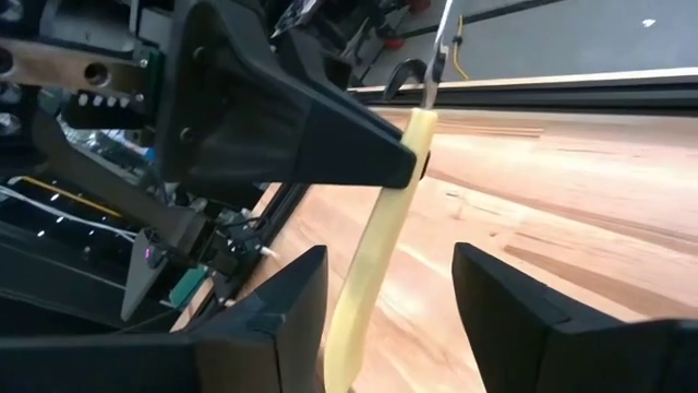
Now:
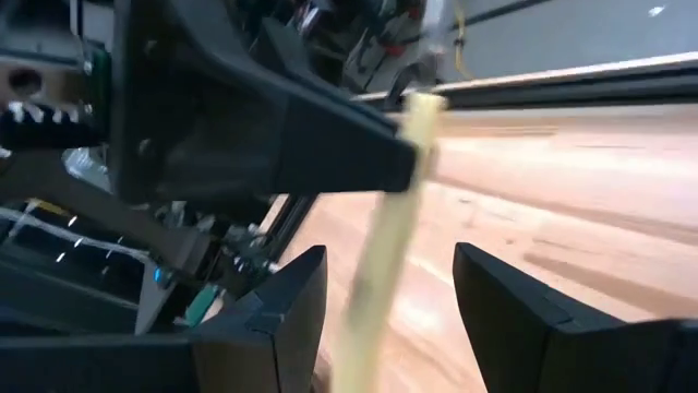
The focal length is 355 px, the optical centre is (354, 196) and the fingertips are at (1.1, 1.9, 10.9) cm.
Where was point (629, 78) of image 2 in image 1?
[619, 88]
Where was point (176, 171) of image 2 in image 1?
[207, 157]
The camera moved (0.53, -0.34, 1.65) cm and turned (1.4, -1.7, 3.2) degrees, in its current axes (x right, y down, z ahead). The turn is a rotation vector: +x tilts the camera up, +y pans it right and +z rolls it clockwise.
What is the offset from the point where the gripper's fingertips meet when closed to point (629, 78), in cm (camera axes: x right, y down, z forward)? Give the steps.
Match in image 1: (619, 88)
Lens distortion: small
Corrected for the turn = (619, 88) rotated by (-1.4, 1.7, -3.2) degrees = (627, 80)
Disparity in x = 627 − 629 = -2 px, too small to triangulate
Depth by eye ≈ 25.8 cm
Right of the camera ≈ 20.3 cm
Down from the camera ≈ -8.8 cm
Offset = (right, down, depth) − fingertips = (20.3, -8.8, 25.8) − (1.1, 1.9, 10.9) = (19.2, -10.7, 14.9) cm
Between the fingers? no
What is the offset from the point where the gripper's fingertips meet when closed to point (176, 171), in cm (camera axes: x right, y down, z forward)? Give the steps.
Match in image 1: (207, 157)
Lens distortion: small
Corrected for the turn = (207, 157) rotated by (-1.4, 1.7, -3.2) degrees = (218, 174)
Disparity in x = 218 − 176 = 42 px
Pixels from centre = 218 − 354 = -136 px
Depth = (focal length × move right − pixels from centre × move ahead) ÷ disparity = (355 × 0.53 − (-136) × 1.65) ÷ 42 = (188.15 − (-224.4)) ÷ 42 = 412.55 ÷ 42 = 9.8 cm
Right of the camera = (x − centre x) × depth ÷ focal length = (176 − 354) × 9.8 ÷ 355 = -4.9 cm
Down from the camera = (y − centre y) × depth ÷ focal length = (171 − 196) × 9.8 ÷ 355 = -0.7 cm
Offset = (right, down, depth) − fingertips = (-4.9, -0.7, 9.8) − (1.1, 1.9, 10.9) = (-6.0, -2.6, -1.1) cm
Between the fingers? no
